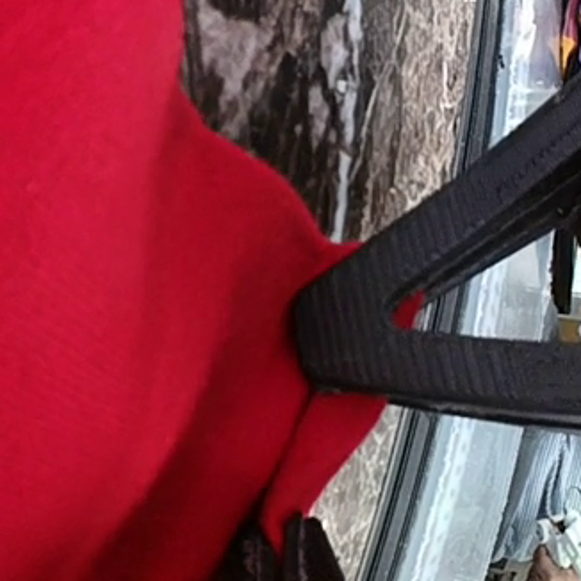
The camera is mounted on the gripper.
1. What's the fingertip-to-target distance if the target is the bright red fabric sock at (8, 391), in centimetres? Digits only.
6.2
